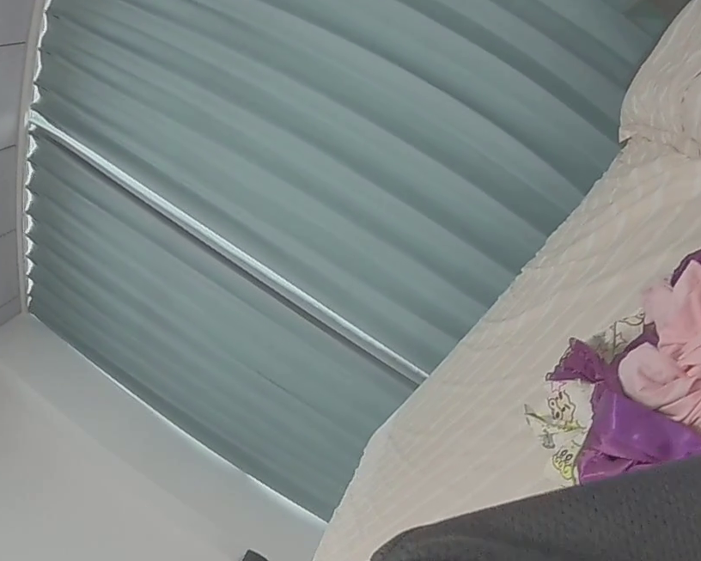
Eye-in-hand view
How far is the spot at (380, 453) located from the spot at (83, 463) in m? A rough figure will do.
2.4 m

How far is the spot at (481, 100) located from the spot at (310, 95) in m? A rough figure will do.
0.6 m

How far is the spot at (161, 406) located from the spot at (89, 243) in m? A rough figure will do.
1.2 m

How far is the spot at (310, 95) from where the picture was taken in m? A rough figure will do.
1.7 m

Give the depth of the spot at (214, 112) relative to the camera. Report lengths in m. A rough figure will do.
1.8 m

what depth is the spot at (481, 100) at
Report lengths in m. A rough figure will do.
1.5 m

